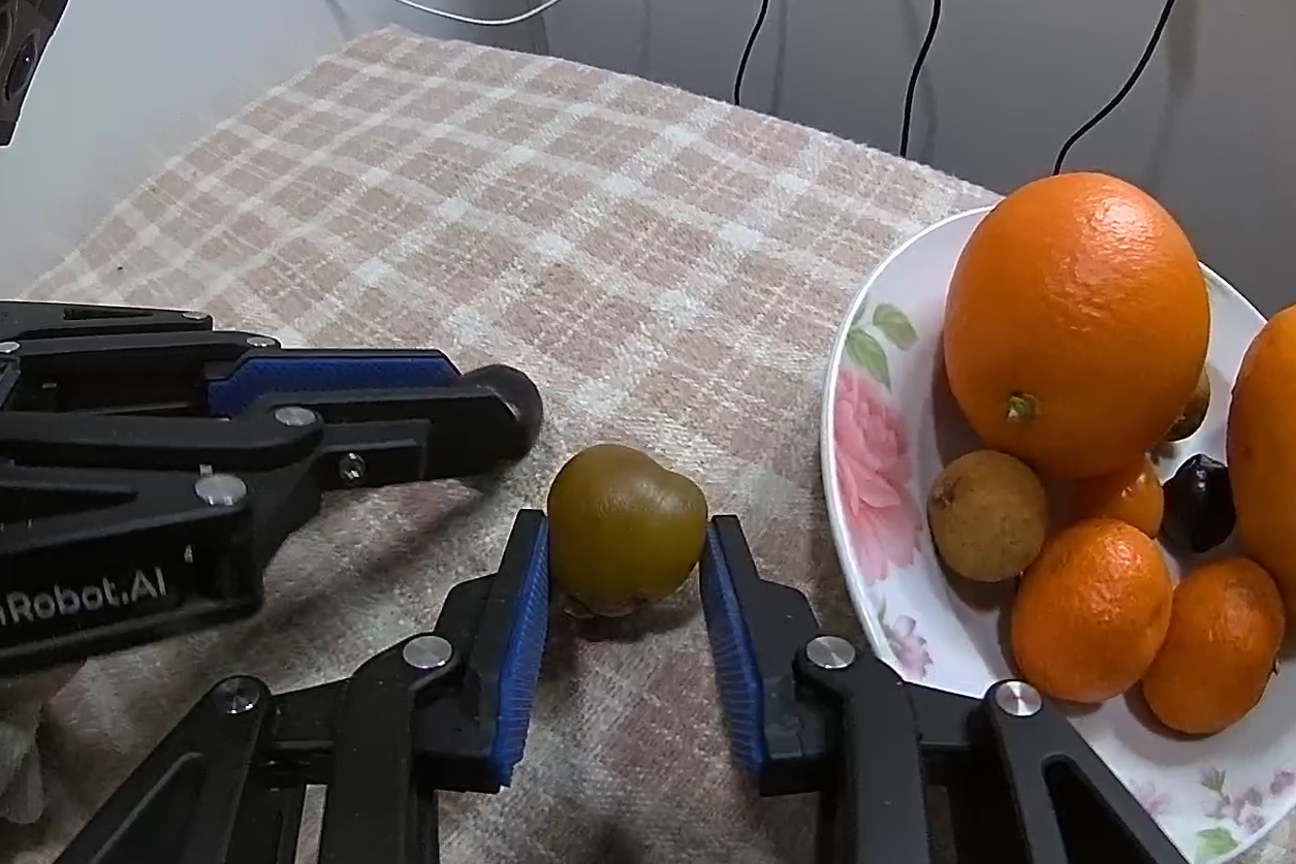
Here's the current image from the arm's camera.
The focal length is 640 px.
A pointer held at the brownish fruit at column 985, row 509 should indicate the green-brown fruit at column 624, row 522. Which way in the image does it aim horizontally, right or left?
Options: right | left
=> left
If a sideways scanning beam hits the green-brown fruit at column 624, row 522 after the brownish fruit at column 985, row 509, is it travelling toward the right or left?
Options: right | left
=> left
Sharing only one half of the picture, left or right, which half would mostly show the flowered white plate at column 893, row 424?
Options: left | right
=> right
